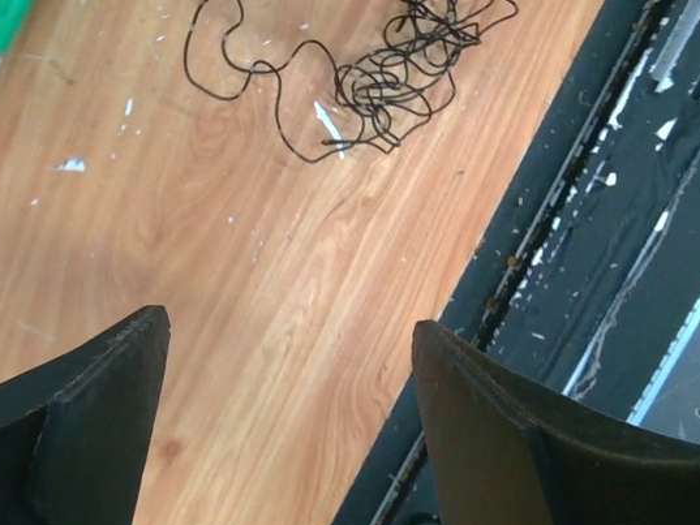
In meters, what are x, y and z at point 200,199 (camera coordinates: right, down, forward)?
(-0.082, -0.034, 0.299)

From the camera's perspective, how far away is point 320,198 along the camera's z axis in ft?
1.033

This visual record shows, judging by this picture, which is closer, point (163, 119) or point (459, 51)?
point (163, 119)

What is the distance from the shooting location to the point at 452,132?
0.325 metres

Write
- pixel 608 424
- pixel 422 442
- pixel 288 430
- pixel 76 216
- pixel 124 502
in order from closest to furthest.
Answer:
pixel 608 424 < pixel 124 502 < pixel 76 216 < pixel 288 430 < pixel 422 442

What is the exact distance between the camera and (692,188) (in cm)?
36.9

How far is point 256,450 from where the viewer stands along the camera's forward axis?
13.38 inches

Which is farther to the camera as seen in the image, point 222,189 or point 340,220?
point 340,220

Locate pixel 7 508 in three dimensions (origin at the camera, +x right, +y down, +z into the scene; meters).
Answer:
(-0.041, 0.030, 0.064)

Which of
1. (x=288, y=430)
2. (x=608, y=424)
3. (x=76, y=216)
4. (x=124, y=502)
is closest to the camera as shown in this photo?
(x=608, y=424)

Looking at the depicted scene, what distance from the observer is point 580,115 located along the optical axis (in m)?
0.347

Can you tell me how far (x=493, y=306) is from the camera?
0.363m

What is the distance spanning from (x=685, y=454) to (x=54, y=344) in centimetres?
30.3

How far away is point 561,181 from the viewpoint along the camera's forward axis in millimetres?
353

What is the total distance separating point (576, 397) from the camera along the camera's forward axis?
1.241 ft

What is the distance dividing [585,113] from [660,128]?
0.159ft

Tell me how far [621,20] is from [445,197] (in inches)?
5.66

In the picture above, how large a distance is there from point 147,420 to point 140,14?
0.223m

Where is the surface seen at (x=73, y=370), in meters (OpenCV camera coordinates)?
(-0.049, 0.019, 0.095)

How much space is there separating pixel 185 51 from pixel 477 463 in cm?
25.4

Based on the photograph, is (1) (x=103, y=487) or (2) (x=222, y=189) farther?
(2) (x=222, y=189)

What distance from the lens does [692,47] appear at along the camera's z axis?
0.350m

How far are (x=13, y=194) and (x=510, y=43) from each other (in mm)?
281
